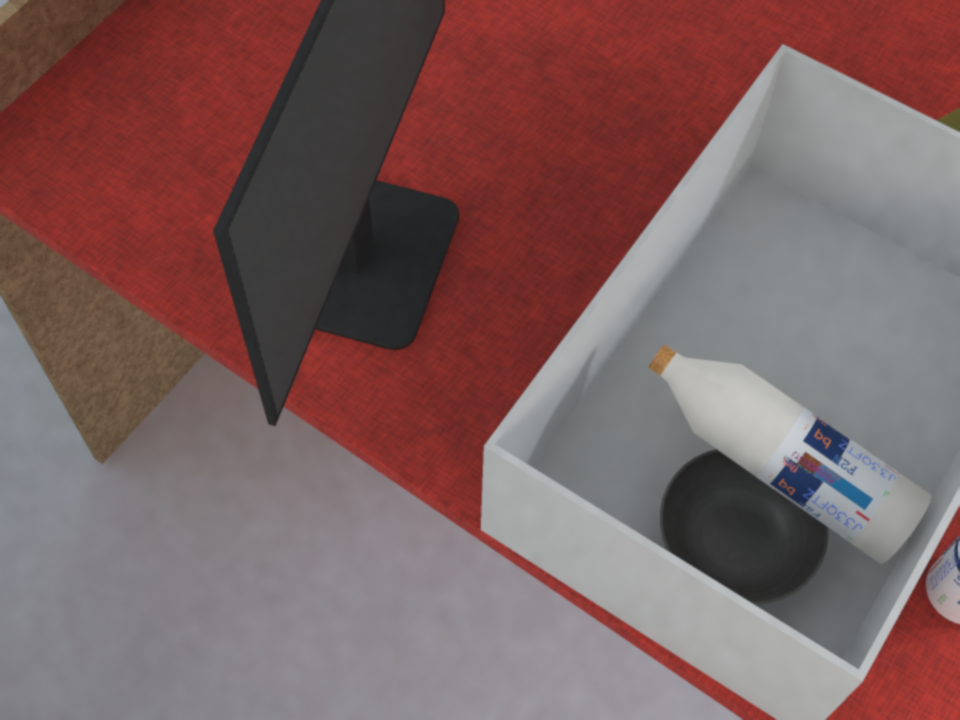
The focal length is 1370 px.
**Question:** Depth to the spot at (406,115), please. Give it in metres. No need to be exact.
**Answer:** That's 1.8 m.

**Question:** Tell me how far into the scene the bottle seen at (795,452) sits, measured from the camera. Give it in metres. No need to be exact.
**Answer:** Looks like 1.4 m.

**Question:** What is the distance between the camera and the monitor seen at (327,194), in metres? No need to be exact.
**Answer:** The monitor seen at (327,194) sits about 1.4 m away.

**Question:** Is the bowl seen at (740,530) less than 0.9 m from the camera? (yes/no)
**Answer:** no

**Question:** What's the distance to the spot at (691,481) from the camera position, in metres? No need to be exact.
**Answer:** Close to 1.5 m.

**Question:** How far do you reckon the bowl seen at (740,530) is from the monitor seen at (327,194), in metres? No need to be exact.
**Answer:** Roughly 0.6 m.

**Question:** Determine whether the spot at (911,261) or the spot at (166,508) is closer to the camera.
**Answer:** The spot at (911,261) is closest.

**Question:** how far away is the spot at (650,193) from the camera in this shot
Give it in metres. No need to be exact.
**Answer:** 1.7 m, roughly.

